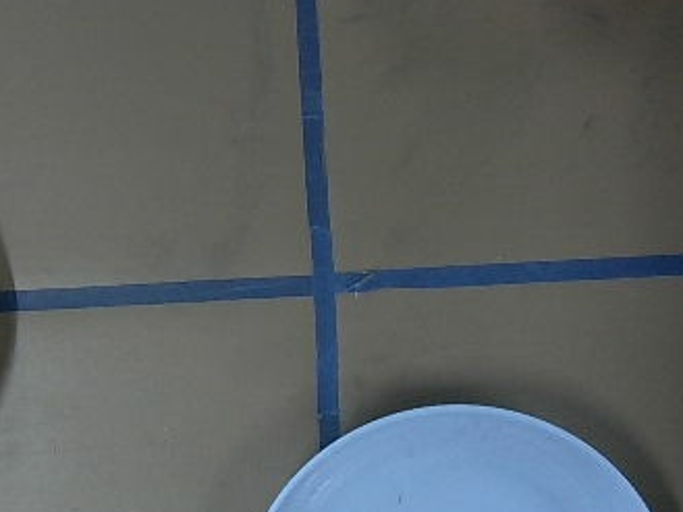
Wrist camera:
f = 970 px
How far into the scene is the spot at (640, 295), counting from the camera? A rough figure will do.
46 cm.
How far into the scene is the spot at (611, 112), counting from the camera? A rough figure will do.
45 cm.
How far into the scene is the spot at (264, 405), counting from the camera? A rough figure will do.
45 cm.
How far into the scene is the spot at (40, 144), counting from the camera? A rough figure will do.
45 cm.
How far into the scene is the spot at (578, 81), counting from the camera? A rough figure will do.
45 cm.
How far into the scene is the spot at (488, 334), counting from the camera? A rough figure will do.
46 cm.
